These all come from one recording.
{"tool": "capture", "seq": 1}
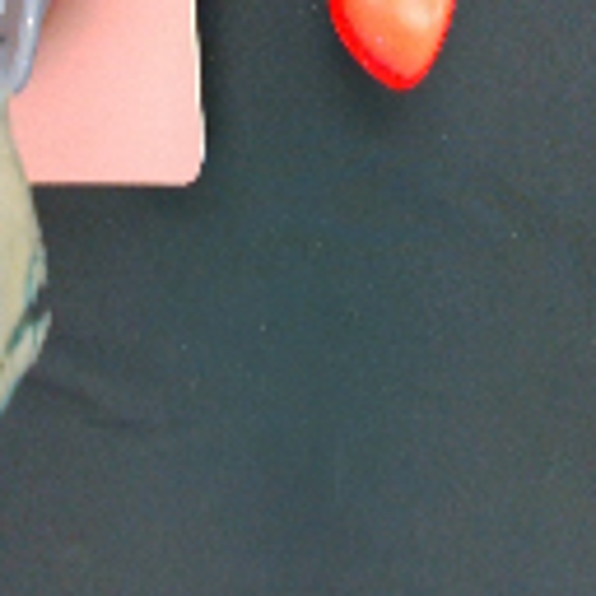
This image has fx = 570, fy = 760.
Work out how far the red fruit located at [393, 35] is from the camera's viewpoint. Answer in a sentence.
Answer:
The distance from the camera to the red fruit located at [393, 35] is 245 millimetres.
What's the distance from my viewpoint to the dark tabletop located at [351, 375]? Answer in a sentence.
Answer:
Along the camera's viewing axis, the dark tabletop located at [351, 375] is 345 millimetres out.
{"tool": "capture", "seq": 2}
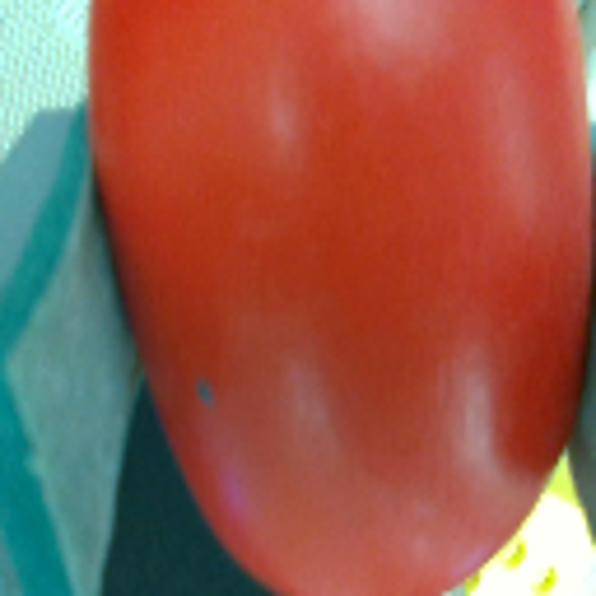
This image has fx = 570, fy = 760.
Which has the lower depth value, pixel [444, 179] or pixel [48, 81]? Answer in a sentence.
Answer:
Between pixel [48, 81] and pixel [444, 179], the nearer to the camera turns out to be pixel [444, 179].
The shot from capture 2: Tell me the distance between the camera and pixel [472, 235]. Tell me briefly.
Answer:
Pixel [472, 235] lies at roughly 48 millimetres from the camera.
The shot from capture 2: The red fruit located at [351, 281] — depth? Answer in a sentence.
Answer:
The red fruit located at [351, 281] is at a depth of 48 millimetres.
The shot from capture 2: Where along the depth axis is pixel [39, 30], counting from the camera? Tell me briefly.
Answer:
Pixel [39, 30] sits 160 millimetres from the camera.
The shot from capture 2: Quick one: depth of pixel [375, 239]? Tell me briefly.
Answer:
In camera coordinates, pixel [375, 239] has a depth of 47 millimetres.
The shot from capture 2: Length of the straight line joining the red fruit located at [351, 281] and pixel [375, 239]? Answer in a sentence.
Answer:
The 3D distance between the red fruit located at [351, 281] and pixel [375, 239] comes to 3 millimetres.
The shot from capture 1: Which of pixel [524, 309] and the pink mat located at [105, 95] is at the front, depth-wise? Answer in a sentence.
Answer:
Checking pixel [524, 309] against the pink mat located at [105, 95], the one with less depth is the pink mat located at [105, 95].
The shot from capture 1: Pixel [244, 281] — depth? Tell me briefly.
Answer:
Looking through the camera, pixel [244, 281] is about 326 millimetres away.
